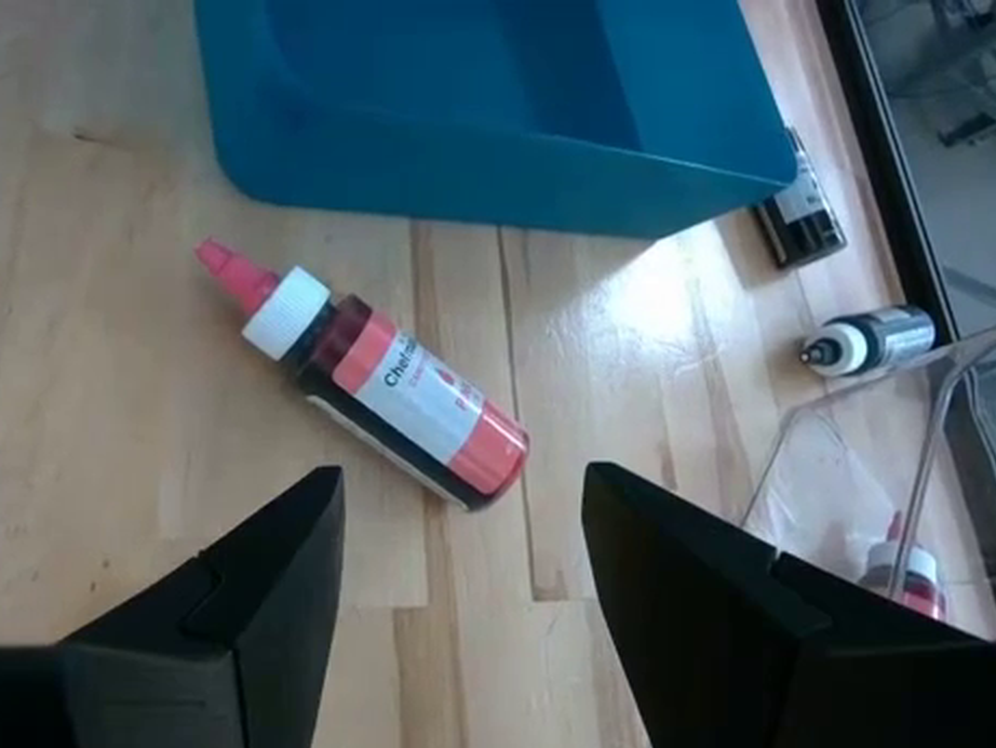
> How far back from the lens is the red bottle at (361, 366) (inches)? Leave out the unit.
8.1
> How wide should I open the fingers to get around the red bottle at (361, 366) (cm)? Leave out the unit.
3.3
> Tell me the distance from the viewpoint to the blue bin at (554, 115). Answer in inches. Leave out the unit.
13.5
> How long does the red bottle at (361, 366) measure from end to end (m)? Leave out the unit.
0.117
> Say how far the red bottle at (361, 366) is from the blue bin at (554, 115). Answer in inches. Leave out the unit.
8.0
